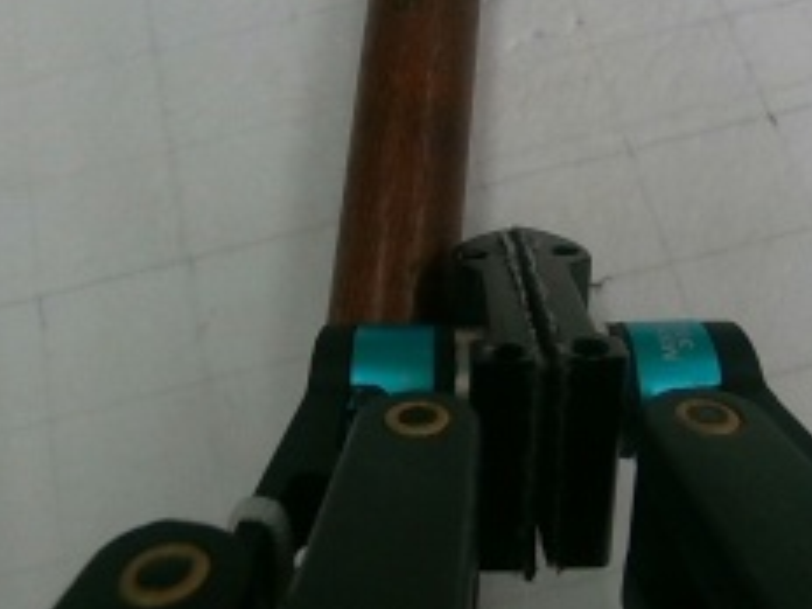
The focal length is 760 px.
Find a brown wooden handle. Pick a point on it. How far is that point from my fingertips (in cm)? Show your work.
Where the fingertips would meet: pixel (493, 313), depth ~ 11.2 cm
Brown wooden handle: pixel (414, 85), depth ~ 9.3 cm
Ahead = object depth - fingertip depth = 9.3 - 11.2 = -1.9 cm
Right of the fingertips ~ -1.1 cm
Down from the fingertips ~ -2.9 cm
Total distance = sqrt(ahead**2 + right**2 + down**2) = sqrt((-1.9)**2 + (-1.1)**2 + (-2.9)**2) = 3.6 cm
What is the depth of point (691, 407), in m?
0.067
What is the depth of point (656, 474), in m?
0.064
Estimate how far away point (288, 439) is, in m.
0.072
